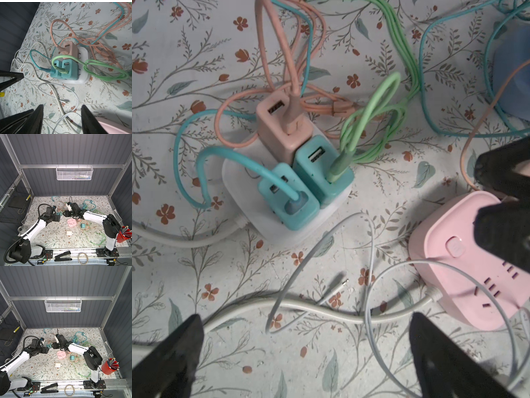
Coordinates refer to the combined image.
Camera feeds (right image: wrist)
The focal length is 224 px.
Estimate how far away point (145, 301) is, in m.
0.194
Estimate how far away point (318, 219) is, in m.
0.190
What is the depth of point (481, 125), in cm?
26.3
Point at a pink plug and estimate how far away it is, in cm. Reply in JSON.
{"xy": [283, 134], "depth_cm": 15.3}
